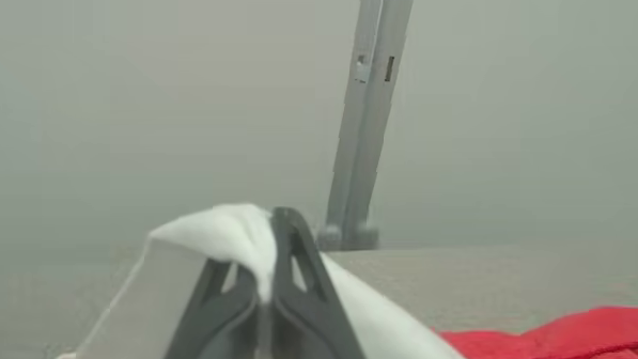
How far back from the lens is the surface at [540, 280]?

Roughly 507 millimeters.

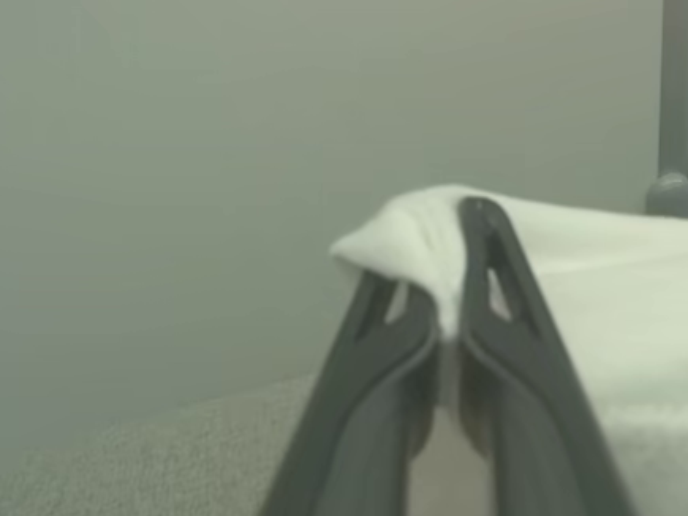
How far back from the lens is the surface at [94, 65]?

Roughly 492 millimeters.

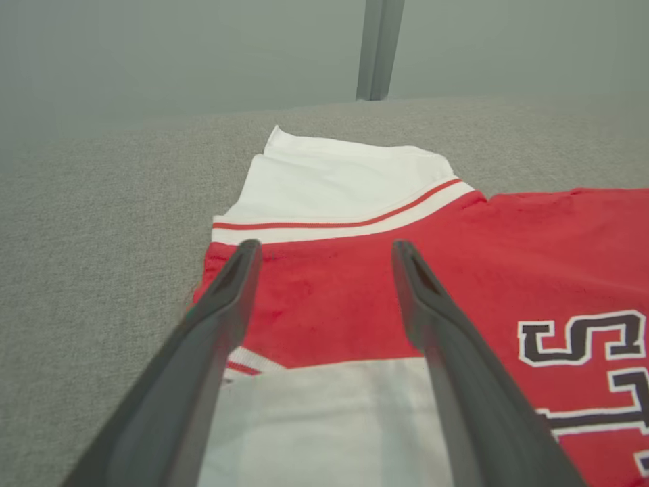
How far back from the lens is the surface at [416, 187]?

Roughly 220 millimeters.

